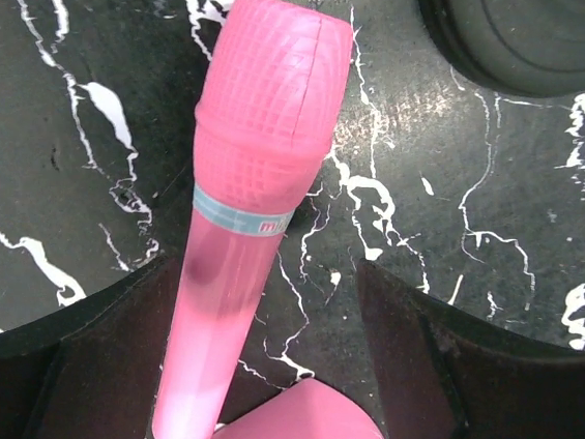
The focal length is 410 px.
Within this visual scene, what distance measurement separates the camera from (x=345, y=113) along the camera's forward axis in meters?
0.16

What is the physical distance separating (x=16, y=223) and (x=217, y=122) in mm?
106

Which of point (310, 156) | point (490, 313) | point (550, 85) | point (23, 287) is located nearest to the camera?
point (310, 156)

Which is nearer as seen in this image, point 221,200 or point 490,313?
point 221,200

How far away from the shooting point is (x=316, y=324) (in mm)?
209

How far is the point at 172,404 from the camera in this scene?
179 millimetres

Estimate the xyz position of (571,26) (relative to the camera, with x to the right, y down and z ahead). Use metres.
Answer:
(0.095, -0.066, 0.142)

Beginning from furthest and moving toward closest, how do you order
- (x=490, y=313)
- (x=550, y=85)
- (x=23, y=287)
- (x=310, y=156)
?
(x=490, y=313) > (x=23, y=287) > (x=550, y=85) > (x=310, y=156)

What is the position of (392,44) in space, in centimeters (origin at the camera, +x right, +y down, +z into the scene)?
(3.7, -6.5, 15.1)

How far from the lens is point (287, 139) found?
119 millimetres

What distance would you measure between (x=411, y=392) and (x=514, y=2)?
12.8 cm

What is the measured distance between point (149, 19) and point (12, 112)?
0.06 meters

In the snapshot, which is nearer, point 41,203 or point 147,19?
point 147,19

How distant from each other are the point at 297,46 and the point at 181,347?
0.401 feet

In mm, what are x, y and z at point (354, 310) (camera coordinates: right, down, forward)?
(31, 46, 208)

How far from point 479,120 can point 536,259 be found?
0.283ft

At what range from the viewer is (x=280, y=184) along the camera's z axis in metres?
0.12

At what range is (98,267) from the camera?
0.17 m

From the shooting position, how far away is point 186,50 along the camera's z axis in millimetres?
140

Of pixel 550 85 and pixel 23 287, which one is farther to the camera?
pixel 23 287

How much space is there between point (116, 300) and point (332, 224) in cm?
10.7

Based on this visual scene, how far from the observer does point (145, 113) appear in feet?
0.48

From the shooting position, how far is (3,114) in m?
0.14
